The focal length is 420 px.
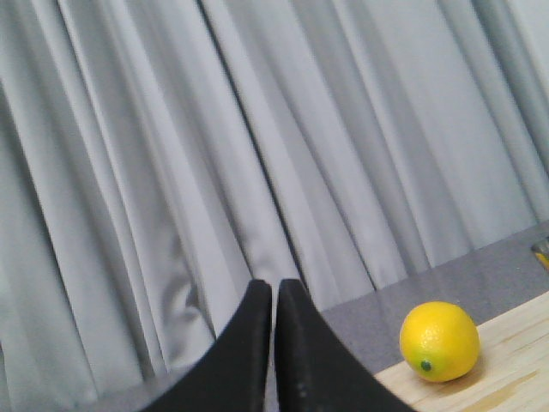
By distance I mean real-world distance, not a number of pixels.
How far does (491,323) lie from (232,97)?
0.525 meters

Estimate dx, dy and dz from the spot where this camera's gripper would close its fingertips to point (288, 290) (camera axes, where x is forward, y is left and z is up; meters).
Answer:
(-0.012, -0.004, 0.008)

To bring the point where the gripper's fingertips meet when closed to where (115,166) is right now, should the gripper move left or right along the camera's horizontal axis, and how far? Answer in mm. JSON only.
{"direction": "left", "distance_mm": 263}

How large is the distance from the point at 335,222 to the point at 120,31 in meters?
0.507

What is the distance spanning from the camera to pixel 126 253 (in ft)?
2.291

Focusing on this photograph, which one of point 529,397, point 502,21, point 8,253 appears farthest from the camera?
point 502,21

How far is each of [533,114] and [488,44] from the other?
0.175 m

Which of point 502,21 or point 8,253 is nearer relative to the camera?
point 8,253

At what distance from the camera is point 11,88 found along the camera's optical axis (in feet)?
2.251

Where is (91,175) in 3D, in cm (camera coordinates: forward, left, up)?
(71.6, 30.9, 2.2)

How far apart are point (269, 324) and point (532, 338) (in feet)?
1.367

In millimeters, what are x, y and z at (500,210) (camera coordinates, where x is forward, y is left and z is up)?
(845, -447, -44)

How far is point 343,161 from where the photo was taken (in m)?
0.794

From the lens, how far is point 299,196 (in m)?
0.759

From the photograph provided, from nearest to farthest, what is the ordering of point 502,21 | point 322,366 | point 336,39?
point 322,366, point 336,39, point 502,21

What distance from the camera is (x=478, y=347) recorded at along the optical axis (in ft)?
1.222

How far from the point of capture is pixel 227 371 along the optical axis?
0.234 ft

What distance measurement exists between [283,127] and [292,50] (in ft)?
0.506

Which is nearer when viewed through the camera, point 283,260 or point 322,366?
point 322,366

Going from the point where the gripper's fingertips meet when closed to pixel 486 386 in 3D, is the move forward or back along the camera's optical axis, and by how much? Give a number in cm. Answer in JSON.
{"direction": "forward", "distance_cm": 23.4}

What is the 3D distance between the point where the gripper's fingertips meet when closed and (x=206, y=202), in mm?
615

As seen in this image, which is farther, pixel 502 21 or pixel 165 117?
pixel 502 21

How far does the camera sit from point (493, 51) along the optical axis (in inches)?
34.38

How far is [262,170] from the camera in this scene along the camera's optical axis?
0.764 metres

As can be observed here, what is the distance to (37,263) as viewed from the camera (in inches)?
26.73

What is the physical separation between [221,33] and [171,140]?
0.709 ft

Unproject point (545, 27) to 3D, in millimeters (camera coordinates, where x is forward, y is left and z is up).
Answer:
(878, -558, 333)
